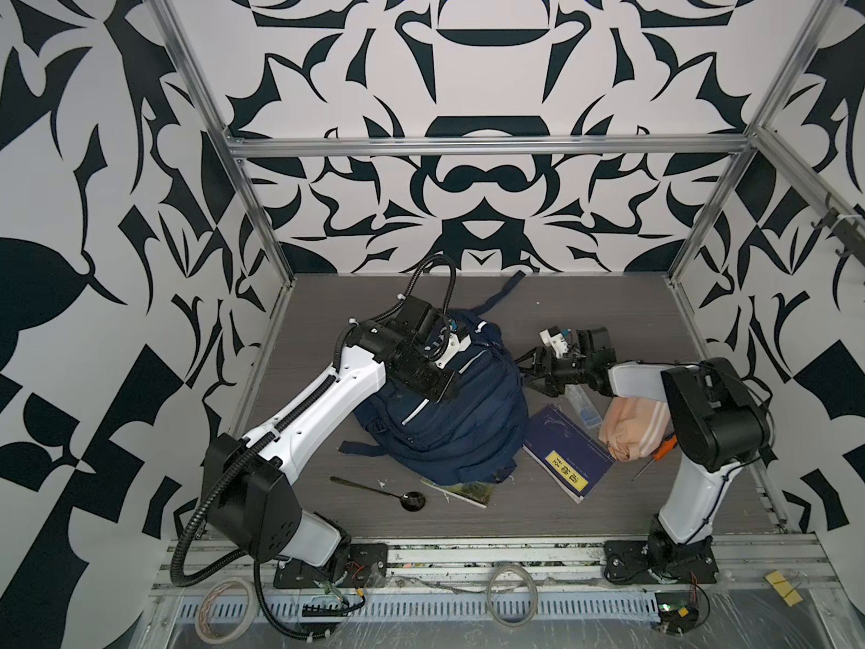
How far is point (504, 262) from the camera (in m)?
1.263
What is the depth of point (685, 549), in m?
0.643
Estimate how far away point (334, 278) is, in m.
1.272
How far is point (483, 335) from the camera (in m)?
1.023
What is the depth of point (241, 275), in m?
1.056
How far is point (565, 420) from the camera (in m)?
0.940
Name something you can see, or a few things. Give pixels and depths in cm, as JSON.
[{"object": "green lit circuit board", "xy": [678, 612], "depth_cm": 71.3}, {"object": "beige tape roll", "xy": [205, 607], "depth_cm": 70.4}, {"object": "white slotted cable duct", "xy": [575, 606], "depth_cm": 71.7}]
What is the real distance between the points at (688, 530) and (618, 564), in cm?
19.1
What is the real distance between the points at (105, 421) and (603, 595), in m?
0.878
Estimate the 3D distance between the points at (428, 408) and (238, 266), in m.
0.638
